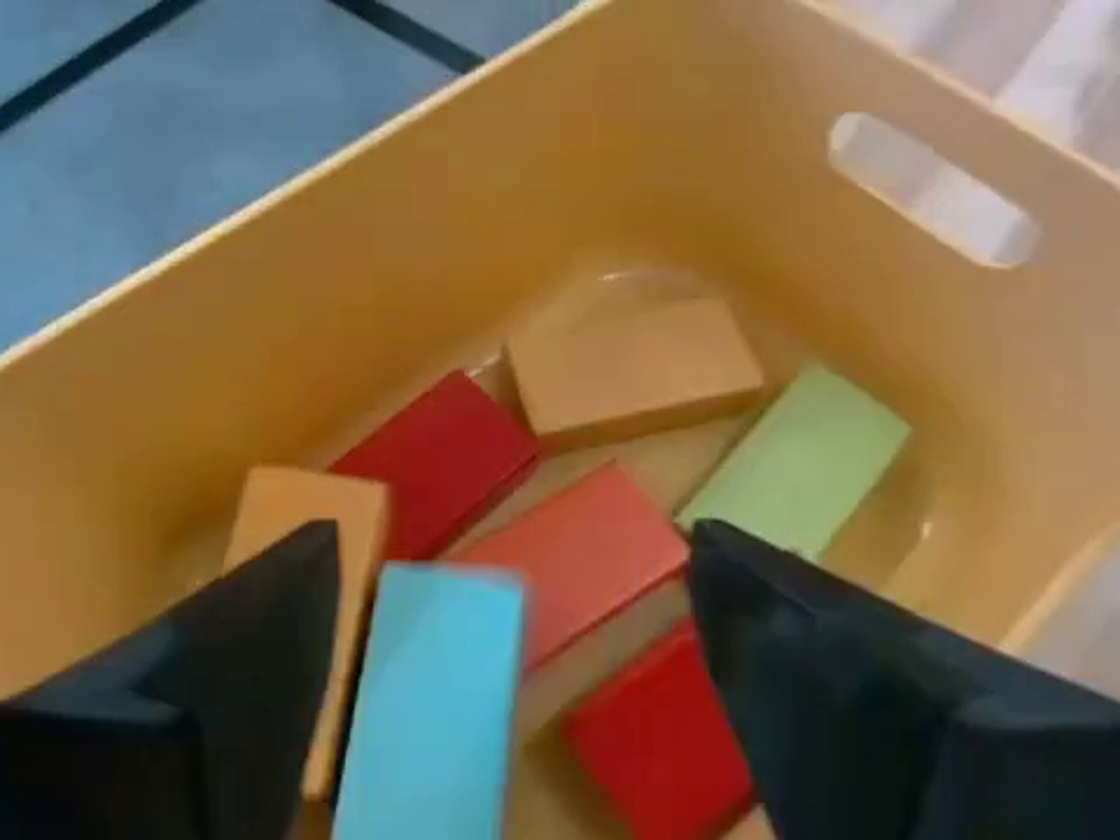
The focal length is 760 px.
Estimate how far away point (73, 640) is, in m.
0.13
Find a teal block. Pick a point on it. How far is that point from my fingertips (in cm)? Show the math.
Where the fingertips would meet: at (523, 559), depth ≈ 11.0 cm
Teal block: at (435, 701), depth ≈ 13.6 cm
Ahead = object depth − fingertip depth = 13.6 − 11.0 = 2.6 cm
Right of the fingertips ≈ -1.3 cm
Down from the fingertips ≈ 3.0 cm
Distance = √(ahead² + right² + down²) = √(2.6² + (-1.3)² + 3.0²) = 4.2 cm
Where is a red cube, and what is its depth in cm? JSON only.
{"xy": [647, 731], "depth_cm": 15.0}
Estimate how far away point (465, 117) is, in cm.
14.5
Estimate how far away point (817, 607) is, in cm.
7.8
